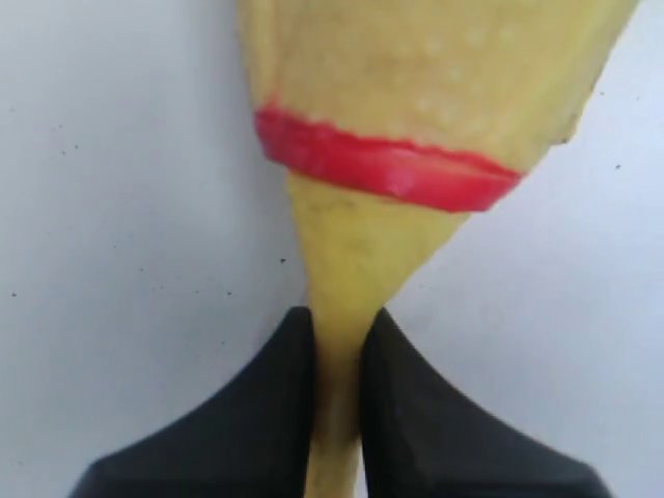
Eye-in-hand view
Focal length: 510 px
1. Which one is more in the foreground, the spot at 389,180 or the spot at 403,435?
the spot at 403,435
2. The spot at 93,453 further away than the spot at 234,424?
yes
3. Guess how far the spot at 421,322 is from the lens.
about 14.9 centimetres
